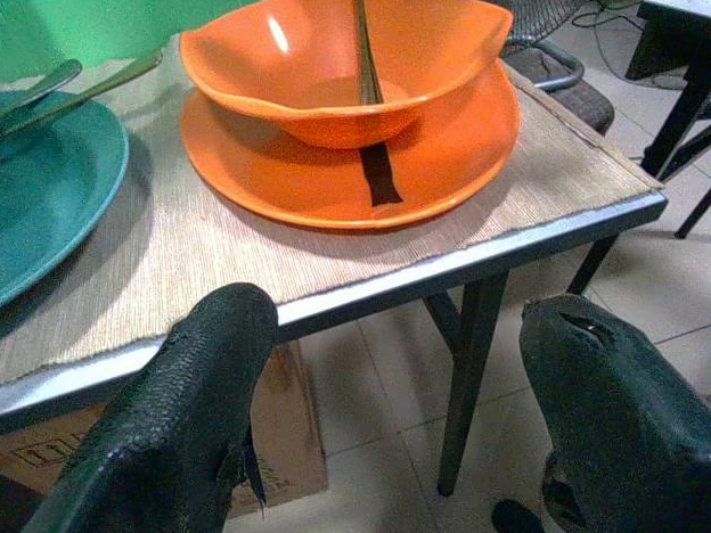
<question>How far away from the viewer does pixel (203, 171) sit?
[a] 0.27 metres
[b] 0.14 metres</question>
<answer>a</answer>
<question>Estimate depth: the table at pixel (365, 262).
[a] 0.90 metres
[b] 0.23 metres
[c] 0.46 metres</question>
<answer>b</answer>
<question>dist pixel (436, 507) to the table at pixel (365, 262)?
[a] 1.67 metres
[b] 0.67 metres
[c] 2.63 metres
[d] 1.06 metres</question>
<answer>b</answer>
<question>Which is more close to camera, pixel (686, 231) or pixel (436, 507)?
[a] pixel (686, 231)
[b] pixel (436, 507)</question>
<answer>b</answer>
